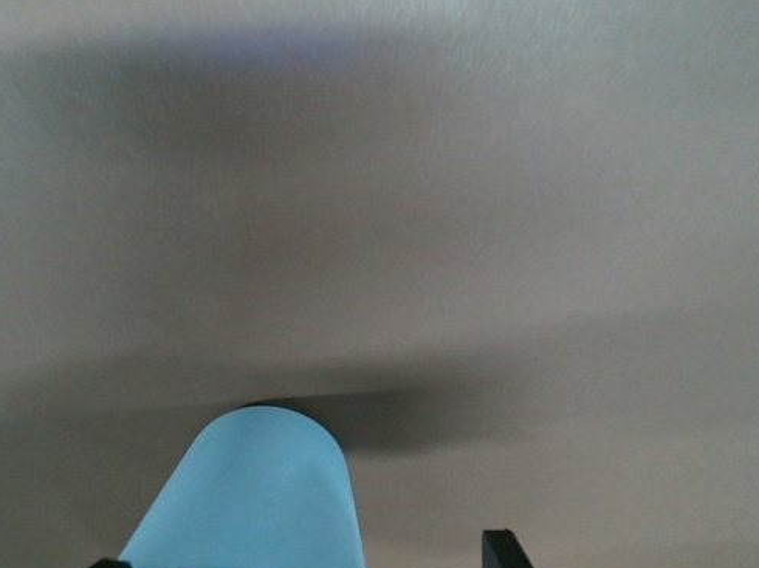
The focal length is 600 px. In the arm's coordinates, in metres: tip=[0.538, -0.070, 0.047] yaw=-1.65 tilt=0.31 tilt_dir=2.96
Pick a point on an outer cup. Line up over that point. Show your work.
Outer cup: pixel (245, 554)
Going straight down, the gripper lands at: (308, 539)
Error right in the picture ~ -0.012 m
Error up in the picture ~ 0.019 m, after correcting for the viewing angle (in raw pixels, the point is below the landing spot)
Picture right, in the arm's axes = (cos(yaw), sin(yaw)) = (cos(-1.65), sin(-1.65)) = (-0.079, -0.997)
Picture up, in the arm's axes = (-sin(yaw), cos(yaw)) = (0.997, -0.079)
Move = error right * picture right + error up * picture up = -0.012 * (-0.079, -0.997) + 0.019 * (0.997, -0.079) = (0.020, 0.010) m
Target = tip + move = (0.538, -0.070) + (0.020, 0.010) = (0.558, -0.060) m
Length of the move = sqrt(0.020**2 + 0.010**2) = 0.022 m
Lined up already (within 0.02 m)? 0.022 >= 0.02, so no
